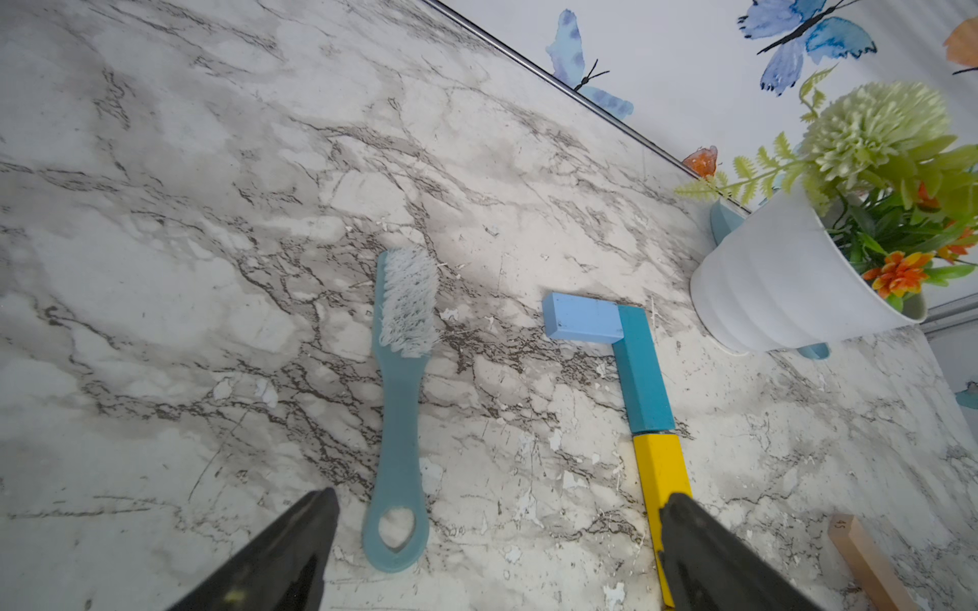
The off-center distance of the brush @ (399, 413) from the gripper centerline is 0.051 metres left.
Moving straight along its axis, the tool tip reaches the level of the brush @ (399, 413) after 0.080 metres.
